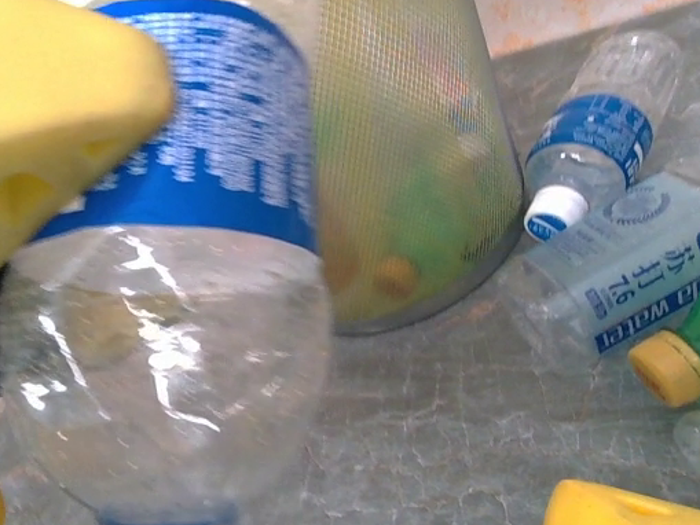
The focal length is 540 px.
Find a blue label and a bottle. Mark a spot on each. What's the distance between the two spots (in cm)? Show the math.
Blue label: pixel (604, 123), depth ~ 31.9 cm
Bottle: pixel (592, 147), depth ~ 31.5 cm
Difference across the image ~ 1.9 cm
Depth difference = 31.9 - 31.5 = 0.4 cm
Distance = sqrt(difference across the image**2 + depth difference**2) = sqrt(1.9**2 + 0.4**2) = 1.9 cm
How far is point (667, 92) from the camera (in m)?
0.34
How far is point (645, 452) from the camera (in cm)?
24.5
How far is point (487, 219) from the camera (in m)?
0.35
